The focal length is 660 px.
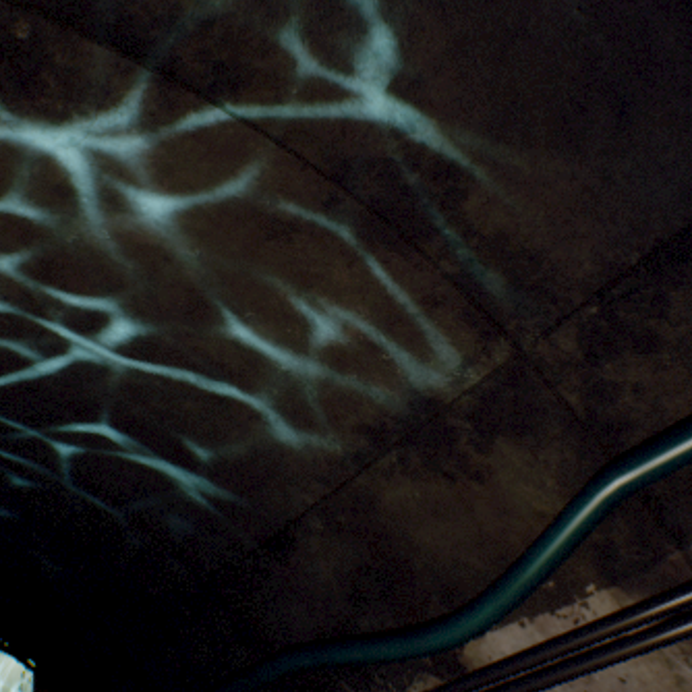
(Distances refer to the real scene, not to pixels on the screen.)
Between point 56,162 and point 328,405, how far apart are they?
1.61 metres

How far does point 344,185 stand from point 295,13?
2.16 ft

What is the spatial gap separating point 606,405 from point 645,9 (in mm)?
1409

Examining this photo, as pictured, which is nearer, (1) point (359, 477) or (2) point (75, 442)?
(1) point (359, 477)

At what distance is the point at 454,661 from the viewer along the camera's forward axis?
130 inches

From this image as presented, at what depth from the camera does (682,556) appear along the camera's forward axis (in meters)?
2.61

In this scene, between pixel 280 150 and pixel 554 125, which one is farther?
pixel 280 150

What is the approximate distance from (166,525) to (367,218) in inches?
96.7

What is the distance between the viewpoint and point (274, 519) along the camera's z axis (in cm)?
372

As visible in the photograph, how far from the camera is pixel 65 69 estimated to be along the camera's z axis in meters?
2.15

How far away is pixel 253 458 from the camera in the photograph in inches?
141

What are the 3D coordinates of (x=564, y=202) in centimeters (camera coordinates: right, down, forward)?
(80, -53, 245)

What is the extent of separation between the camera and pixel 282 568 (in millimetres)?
3816

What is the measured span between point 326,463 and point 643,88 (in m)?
2.18

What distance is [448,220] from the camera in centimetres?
260

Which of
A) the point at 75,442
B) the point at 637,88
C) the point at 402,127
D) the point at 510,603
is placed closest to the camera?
the point at 637,88

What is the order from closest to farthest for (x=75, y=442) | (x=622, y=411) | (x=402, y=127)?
(x=402, y=127), (x=622, y=411), (x=75, y=442)

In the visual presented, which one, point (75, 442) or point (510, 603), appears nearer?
point (510, 603)

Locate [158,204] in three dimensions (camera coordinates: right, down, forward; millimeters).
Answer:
(-761, -577, 2646)

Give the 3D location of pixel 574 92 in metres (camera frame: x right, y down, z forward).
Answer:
(0.78, -0.87, 2.25)

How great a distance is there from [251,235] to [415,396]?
1.03m

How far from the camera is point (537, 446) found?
283 centimetres

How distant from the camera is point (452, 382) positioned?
2938mm
